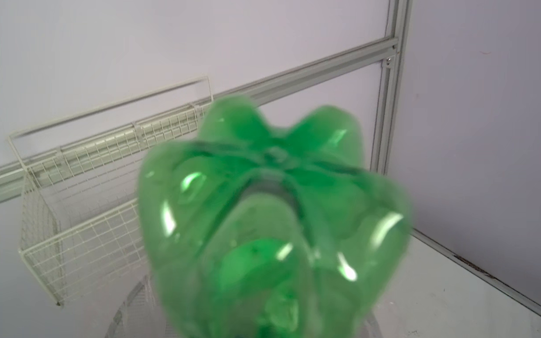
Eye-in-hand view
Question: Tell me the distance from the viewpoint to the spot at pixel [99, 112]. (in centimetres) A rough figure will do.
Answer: 38 centimetres.

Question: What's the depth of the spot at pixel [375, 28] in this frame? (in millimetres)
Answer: 641 millimetres.

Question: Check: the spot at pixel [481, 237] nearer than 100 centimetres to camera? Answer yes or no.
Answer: Yes.

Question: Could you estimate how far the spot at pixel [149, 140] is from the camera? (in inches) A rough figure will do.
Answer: 17 inches.

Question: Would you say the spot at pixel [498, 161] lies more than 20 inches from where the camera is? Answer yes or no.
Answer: Yes.

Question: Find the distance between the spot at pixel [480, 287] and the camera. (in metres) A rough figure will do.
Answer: 0.63 metres.

